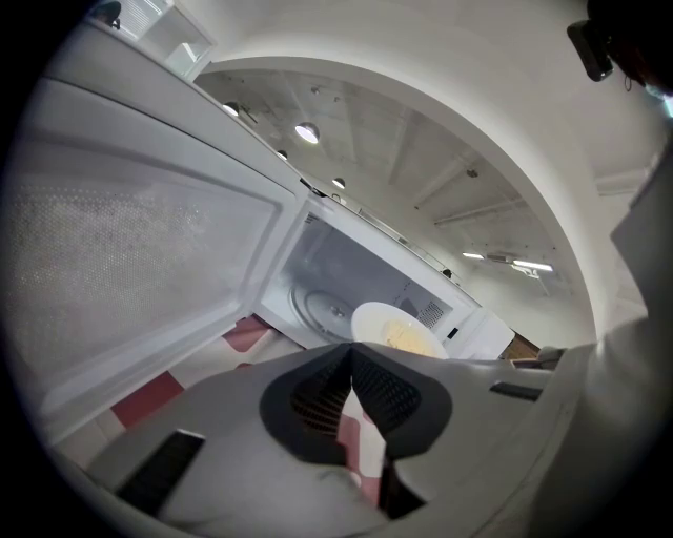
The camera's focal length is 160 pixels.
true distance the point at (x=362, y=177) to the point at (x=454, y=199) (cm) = 278
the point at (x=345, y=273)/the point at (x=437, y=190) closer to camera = point at (x=345, y=273)
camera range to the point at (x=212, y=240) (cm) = 12
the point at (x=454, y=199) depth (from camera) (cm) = 321
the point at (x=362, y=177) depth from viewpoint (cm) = 460
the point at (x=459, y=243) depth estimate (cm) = 457
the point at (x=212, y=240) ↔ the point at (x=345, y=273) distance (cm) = 39
